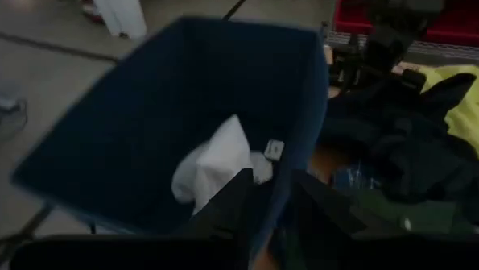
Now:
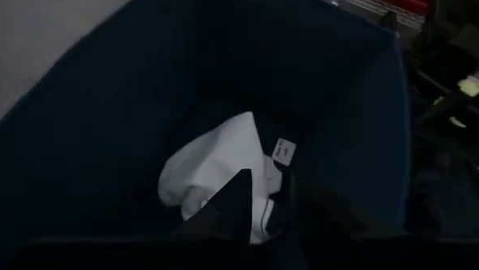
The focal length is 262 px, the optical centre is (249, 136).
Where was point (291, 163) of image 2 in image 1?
[280, 157]
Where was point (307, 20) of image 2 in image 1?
[258, 40]
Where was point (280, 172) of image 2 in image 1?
[271, 164]
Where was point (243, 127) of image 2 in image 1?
[231, 129]
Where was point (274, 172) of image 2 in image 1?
[266, 165]
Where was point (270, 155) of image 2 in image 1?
[262, 152]
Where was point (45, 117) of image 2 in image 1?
[87, 118]
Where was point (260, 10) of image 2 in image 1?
[226, 41]
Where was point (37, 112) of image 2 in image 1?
[82, 114]
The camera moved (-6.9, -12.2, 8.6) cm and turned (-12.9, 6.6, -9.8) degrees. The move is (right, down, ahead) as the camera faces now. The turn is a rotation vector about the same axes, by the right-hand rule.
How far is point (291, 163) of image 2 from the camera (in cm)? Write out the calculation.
In image 1: (280, 157)
Lens distortion: small
Corrected for the turn = (280, 157) rotated by (12.9, -6.6, 9.8) degrees = (251, 100)
Disparity in y = 100 − 163 = -63 px
Pixels from centre = 100 − 136 = -36 px
Depth = (focal length × move down − pixels from centre × move ahead) ÷ disparity = (262 × (-12.2) − (-36) × 8.6) ÷ (-63) = (-3196.4 − (-309.6)) ÷ (-63) = -2886.8 ÷ (-63) = 45.8 cm
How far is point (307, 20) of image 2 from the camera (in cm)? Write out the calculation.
In image 1: (258, 40)
Lens distortion: small
Corrected for the turn = (258, 40) rotated by (12.9, -6.6, 9.8) degrees = (251, -33)
Disparity in x = 251 − 307 = -56 px
Pixels from centre = 251 − 249 = 2 px
Depth = (focal length × move right − pixels from centre × move ahead) ÷ disparity = (262 × (-6.9) − 2 × 8.6) ÷ (-56) = (-1807.8 − 17.2) ÷ (-56) = -1825 ÷ (-56) = 32.6 cm
